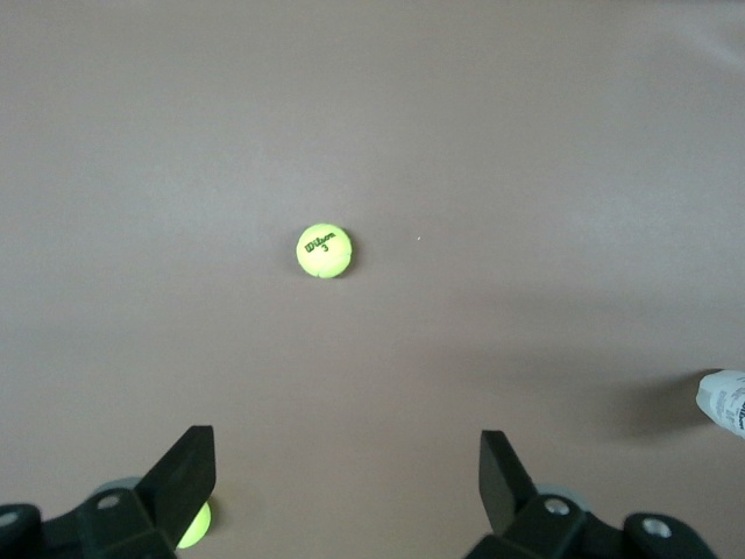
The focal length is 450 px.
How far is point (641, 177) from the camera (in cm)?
58.2
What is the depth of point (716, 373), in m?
0.59
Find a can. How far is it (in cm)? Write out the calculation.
Pixel: (723, 401)
Endpoints: (719, 370), (719, 426)
Span in the image = 426 − 370 = 56 px
True span ≈ 7.3 cm
Depth = focal length × true span / span in the image = 450 × 7.3 / 56 = 58.7 cm
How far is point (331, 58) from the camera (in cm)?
58.8
